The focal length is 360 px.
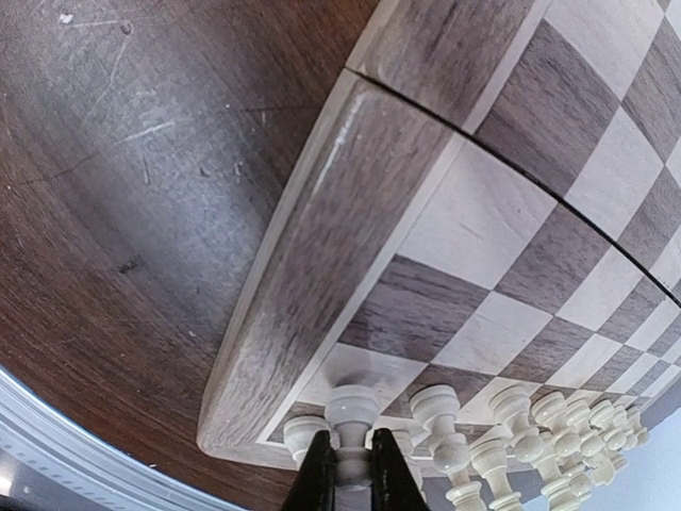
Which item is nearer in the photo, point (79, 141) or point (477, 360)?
point (79, 141)

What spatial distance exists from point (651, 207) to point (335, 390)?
4.38 inches

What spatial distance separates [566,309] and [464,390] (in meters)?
0.04

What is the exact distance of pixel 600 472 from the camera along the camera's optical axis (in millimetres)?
151

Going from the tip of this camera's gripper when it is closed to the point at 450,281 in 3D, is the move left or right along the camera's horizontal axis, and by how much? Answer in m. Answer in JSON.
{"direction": "right", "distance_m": 0.024}

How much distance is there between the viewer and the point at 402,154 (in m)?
0.07

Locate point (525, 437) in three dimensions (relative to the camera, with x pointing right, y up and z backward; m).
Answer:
(0.063, -0.064, -0.104)

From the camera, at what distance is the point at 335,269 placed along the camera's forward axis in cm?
7.9

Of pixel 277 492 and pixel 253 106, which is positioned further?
pixel 277 492

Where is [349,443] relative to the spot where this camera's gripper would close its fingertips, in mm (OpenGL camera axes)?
(-1, 5, 7)

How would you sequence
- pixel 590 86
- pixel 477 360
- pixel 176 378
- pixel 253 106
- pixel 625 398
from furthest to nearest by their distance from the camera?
pixel 625 398, pixel 176 378, pixel 477 360, pixel 253 106, pixel 590 86

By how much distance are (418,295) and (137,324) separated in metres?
0.10

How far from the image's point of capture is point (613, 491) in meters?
0.32

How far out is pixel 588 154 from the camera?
7.0 cm

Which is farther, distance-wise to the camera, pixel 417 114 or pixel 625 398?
pixel 625 398

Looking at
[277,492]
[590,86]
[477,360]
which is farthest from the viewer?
[277,492]

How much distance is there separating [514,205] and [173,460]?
21.5 centimetres

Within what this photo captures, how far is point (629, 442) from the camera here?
14.6 centimetres

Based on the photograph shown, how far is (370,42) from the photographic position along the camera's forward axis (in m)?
0.06

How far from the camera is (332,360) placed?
0.312ft

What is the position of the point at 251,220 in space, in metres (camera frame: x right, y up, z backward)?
(-0.026, 0.009, -0.097)

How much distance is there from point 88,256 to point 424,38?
0.363 feet

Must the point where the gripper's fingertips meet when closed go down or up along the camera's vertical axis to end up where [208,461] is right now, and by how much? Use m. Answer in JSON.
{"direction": "down", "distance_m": 0.066}

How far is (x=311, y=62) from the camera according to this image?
0.08m

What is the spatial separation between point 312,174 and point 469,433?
130mm

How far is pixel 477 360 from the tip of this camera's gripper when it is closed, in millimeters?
46

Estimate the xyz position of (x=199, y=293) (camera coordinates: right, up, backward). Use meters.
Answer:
(-0.047, -0.013, -0.108)
